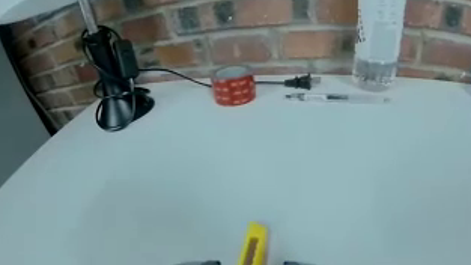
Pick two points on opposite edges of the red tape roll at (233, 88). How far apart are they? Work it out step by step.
Real span ≈ 5.8 cm
Edge pixels: (212, 86), (255, 86)
Apparent span = 255 - 212 = 43 px
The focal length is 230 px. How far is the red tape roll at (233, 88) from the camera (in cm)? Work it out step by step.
Depth = focal length · real span / apparent span = 230 · 5.8 / 43 = 31.0 cm
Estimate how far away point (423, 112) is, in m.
0.256
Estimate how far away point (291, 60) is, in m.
0.368
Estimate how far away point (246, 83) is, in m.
0.303
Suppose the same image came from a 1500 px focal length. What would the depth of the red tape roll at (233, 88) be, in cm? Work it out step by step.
Depth = focal length · real span / apparent span = 1500 · 5.8 / 43 = 202.3 cm
